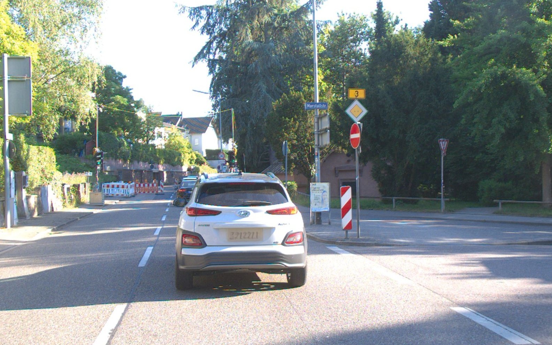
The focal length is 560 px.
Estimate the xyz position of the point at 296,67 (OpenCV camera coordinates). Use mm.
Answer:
(2073, -10008, 56256)

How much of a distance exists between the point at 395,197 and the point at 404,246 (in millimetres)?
14894

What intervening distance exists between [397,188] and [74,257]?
20.6 metres

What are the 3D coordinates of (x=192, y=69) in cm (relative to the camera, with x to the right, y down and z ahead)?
(-872, -1027, 5898)

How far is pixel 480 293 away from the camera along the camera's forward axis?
298 inches

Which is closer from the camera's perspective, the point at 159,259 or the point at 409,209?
the point at 159,259

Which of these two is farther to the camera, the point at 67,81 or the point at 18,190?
the point at 67,81

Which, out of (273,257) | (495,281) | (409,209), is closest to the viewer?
(273,257)

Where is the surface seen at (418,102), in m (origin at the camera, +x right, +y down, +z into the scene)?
(6.72, -3.16, 26.64)

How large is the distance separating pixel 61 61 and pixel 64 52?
45 centimetres

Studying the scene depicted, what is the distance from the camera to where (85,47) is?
24.7 m

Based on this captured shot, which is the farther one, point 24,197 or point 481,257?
point 24,197

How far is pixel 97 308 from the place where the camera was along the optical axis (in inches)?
265

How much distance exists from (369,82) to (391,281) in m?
21.5

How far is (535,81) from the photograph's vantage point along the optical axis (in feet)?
72.2

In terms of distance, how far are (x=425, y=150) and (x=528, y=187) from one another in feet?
72.6

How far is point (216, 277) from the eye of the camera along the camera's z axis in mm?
7346

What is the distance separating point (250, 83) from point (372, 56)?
33.5 m

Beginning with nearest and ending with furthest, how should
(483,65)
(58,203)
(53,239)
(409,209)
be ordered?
(53,239), (483,65), (409,209), (58,203)

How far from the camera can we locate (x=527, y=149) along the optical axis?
24653 mm

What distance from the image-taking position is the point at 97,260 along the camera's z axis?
11.1 m

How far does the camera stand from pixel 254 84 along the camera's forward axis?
2112 inches

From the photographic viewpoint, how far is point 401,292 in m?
7.51
